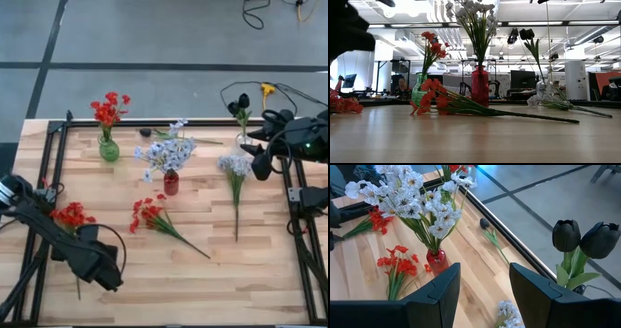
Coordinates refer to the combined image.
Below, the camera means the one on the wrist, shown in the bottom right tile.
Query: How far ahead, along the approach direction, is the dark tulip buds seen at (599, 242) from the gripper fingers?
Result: ~74 millimetres.
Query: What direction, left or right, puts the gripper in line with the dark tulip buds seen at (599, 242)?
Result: Right.
